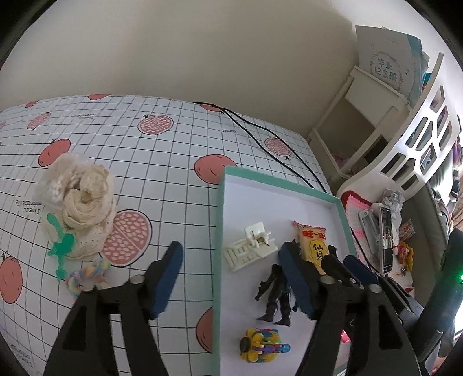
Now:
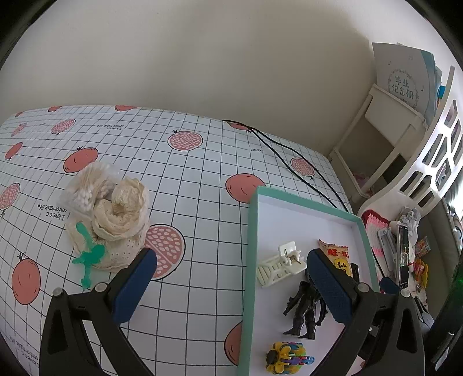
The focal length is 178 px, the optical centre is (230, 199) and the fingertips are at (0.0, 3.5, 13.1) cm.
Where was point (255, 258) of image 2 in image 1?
[221, 240]
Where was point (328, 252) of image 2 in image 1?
[302, 234]
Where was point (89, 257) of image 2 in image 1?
[60, 247]
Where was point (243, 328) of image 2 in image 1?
[213, 314]
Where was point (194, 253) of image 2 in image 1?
[161, 237]
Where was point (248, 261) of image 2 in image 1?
[216, 243]
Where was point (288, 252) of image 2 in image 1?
[255, 234]
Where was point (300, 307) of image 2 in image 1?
[273, 292]
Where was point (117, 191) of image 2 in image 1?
[84, 179]
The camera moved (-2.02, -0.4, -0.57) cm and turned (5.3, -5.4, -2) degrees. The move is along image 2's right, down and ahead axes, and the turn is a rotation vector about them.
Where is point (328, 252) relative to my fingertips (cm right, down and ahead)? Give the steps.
Same point in image 1: (302, 234)
Lens distortion: too large to triangulate
Depth ~ 21.2 cm
Right of the camera ~ 13.5 cm
Down from the camera ~ 7.5 cm
Offset = (right, down, depth) - fingertips = (13.5, 7.5, 21.2) - (0.0, 3.5, 13.1) = (13.5, 4.0, 8.1) cm
Between the fingers? no
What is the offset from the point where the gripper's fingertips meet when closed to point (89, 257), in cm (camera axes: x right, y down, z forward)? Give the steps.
Same point in image 1: (60, 247)
Lens distortion: too large to triangulate
Depth ~ 12.5 cm
Right of the camera ~ -13.6 cm
Down from the camera ~ 5.6 cm
Offset = (right, down, depth) - fingertips = (-13.6, 5.6, 12.5) - (0.0, 3.5, 13.1) = (-13.6, 2.1, -0.6) cm
Between the fingers? no
